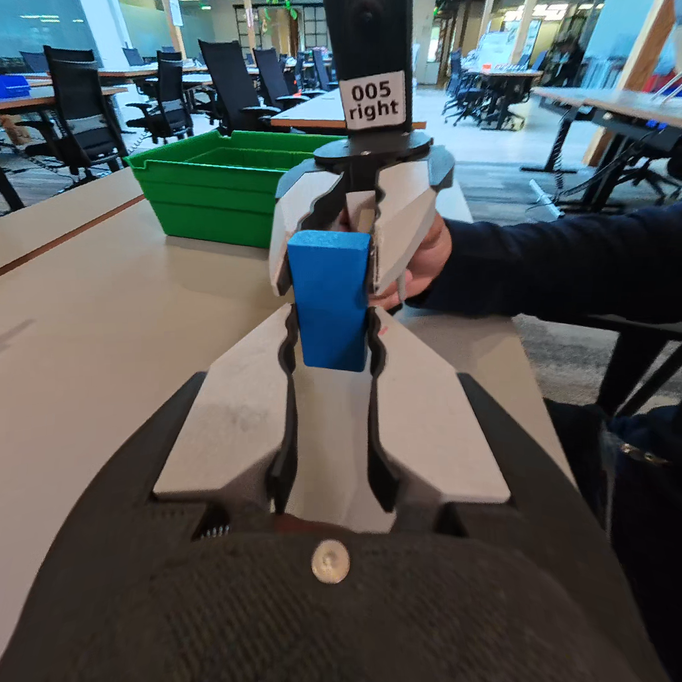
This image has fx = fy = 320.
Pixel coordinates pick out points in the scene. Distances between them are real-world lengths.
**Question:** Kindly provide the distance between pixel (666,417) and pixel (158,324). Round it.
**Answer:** 51 cm.

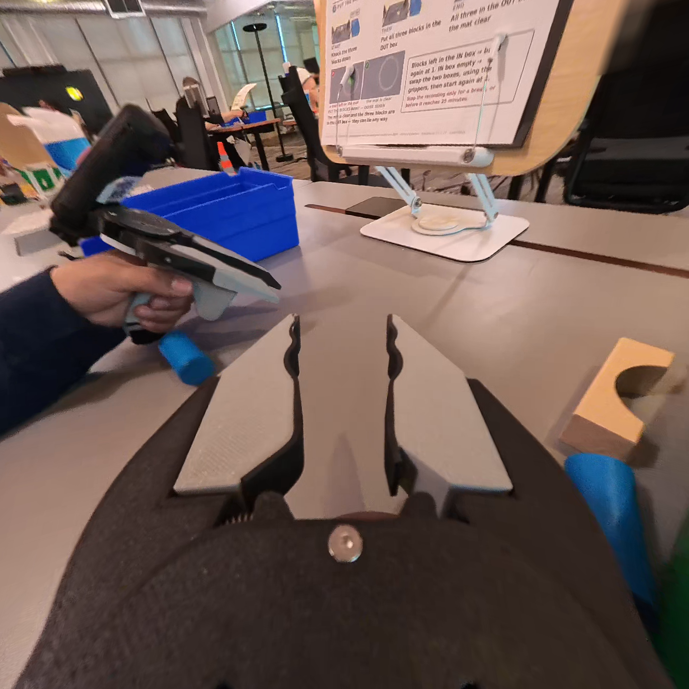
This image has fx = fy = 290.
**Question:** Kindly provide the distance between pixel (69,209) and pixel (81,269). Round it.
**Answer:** 5 cm.

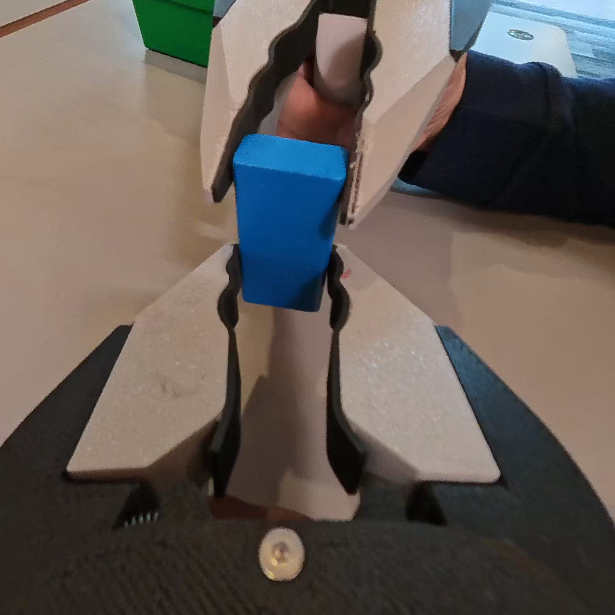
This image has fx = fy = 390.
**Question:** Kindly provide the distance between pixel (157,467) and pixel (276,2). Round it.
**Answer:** 15 cm.

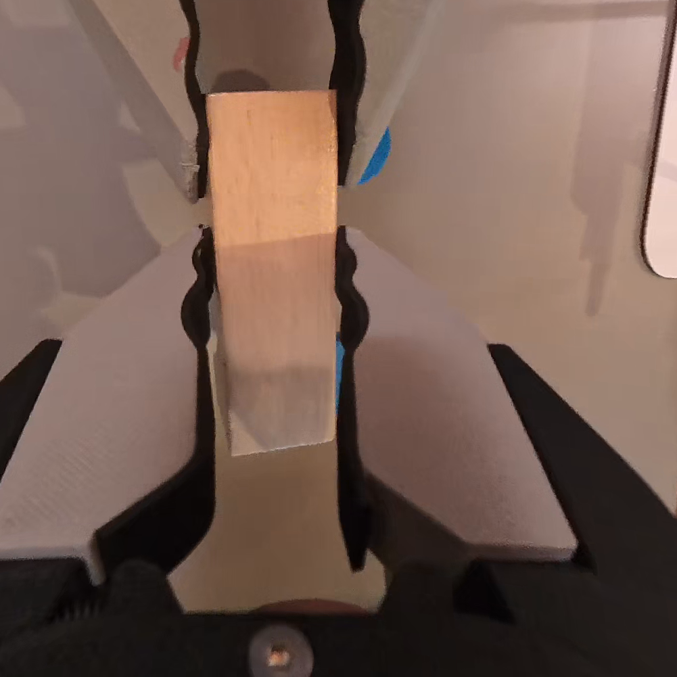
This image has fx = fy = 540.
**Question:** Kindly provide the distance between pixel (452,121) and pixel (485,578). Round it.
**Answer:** 25 cm.

